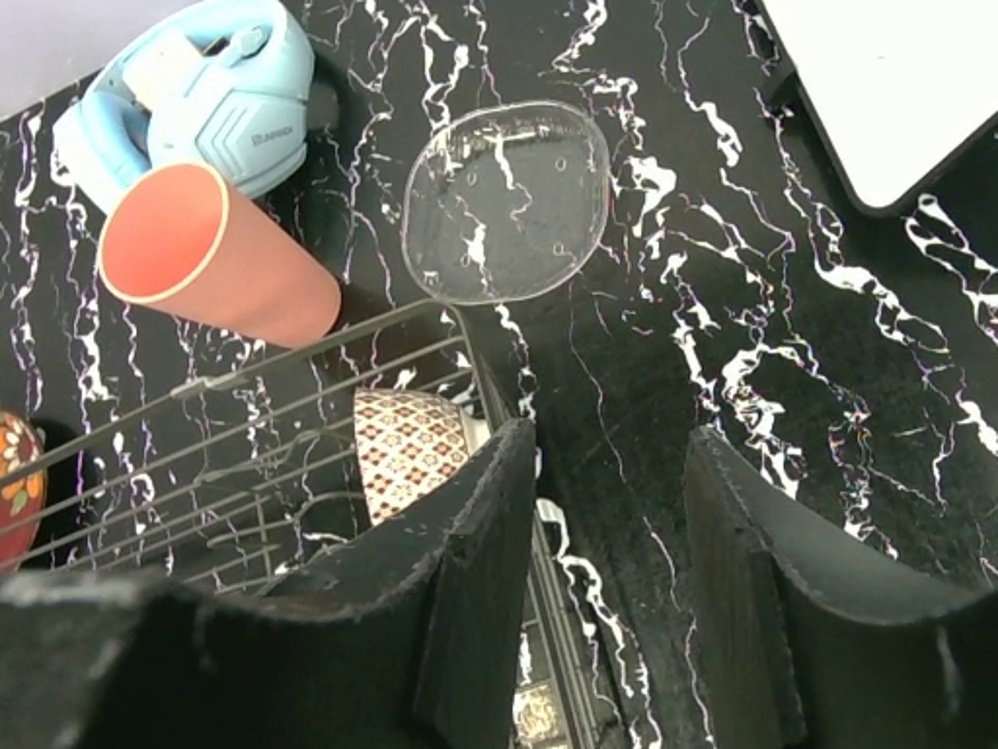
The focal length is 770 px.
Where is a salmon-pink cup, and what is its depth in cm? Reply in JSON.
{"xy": [164, 229], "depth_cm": 45.2}
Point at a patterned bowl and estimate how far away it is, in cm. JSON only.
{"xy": [8, 439], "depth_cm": 56.1}
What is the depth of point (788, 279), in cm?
44.9
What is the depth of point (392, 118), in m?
0.57
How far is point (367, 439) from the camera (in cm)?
36.1
